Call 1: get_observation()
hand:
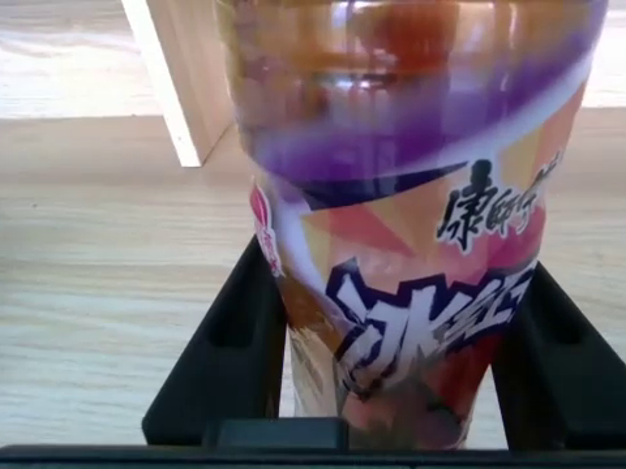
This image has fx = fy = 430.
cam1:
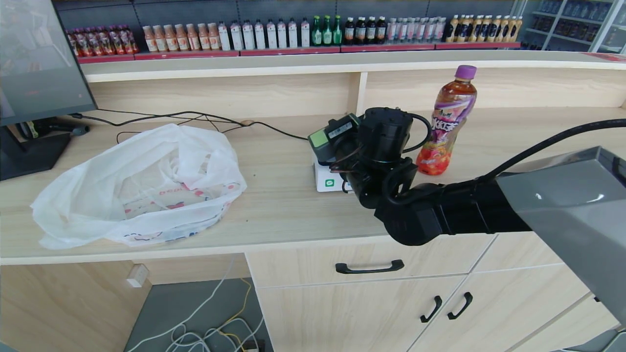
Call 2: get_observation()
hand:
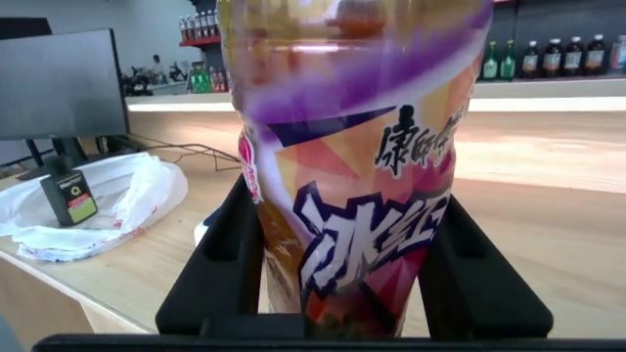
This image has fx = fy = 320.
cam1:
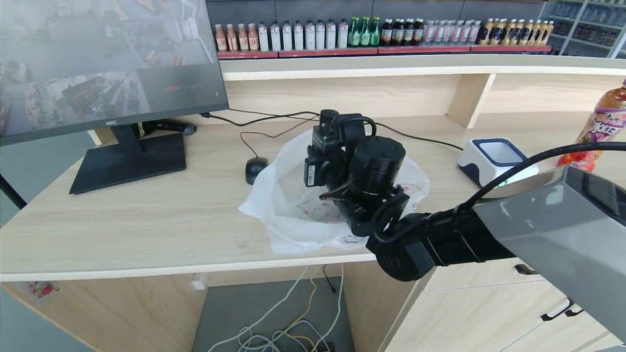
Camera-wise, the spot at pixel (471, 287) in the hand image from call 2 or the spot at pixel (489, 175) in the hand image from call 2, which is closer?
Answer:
the spot at pixel (471, 287) in the hand image from call 2
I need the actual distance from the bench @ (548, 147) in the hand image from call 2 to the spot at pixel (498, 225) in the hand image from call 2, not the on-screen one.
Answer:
roughly 158 millimeters
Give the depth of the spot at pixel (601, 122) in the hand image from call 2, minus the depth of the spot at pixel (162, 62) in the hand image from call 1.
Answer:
138 millimeters
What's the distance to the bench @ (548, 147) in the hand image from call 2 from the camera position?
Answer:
roughly 483 millimeters
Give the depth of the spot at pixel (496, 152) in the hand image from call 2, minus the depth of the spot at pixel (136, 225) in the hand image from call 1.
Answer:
221 millimeters
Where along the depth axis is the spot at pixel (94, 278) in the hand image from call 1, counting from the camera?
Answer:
roughly 267 millimeters
